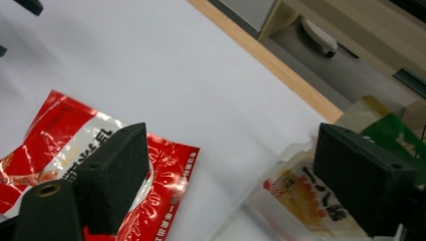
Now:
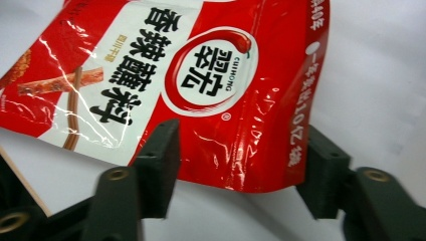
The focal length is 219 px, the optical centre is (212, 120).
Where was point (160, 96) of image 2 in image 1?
hidden
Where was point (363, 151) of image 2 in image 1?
out of view
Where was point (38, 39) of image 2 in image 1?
[21, 146]
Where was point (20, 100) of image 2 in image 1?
out of view
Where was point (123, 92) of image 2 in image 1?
hidden
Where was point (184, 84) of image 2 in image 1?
hidden
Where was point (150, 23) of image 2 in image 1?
[96, 140]
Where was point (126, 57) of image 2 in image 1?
[74, 163]
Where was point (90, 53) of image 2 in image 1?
[52, 159]
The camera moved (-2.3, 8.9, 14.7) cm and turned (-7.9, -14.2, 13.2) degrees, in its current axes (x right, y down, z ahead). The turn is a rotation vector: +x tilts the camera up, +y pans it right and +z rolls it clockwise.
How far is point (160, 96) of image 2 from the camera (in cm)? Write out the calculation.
In image 1: hidden, so can't triangulate
Estimated depth ≈ 14.2 cm
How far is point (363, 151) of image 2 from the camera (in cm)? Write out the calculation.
In image 1: out of view, so can't triangulate
Estimated depth ≈ 12.7 cm
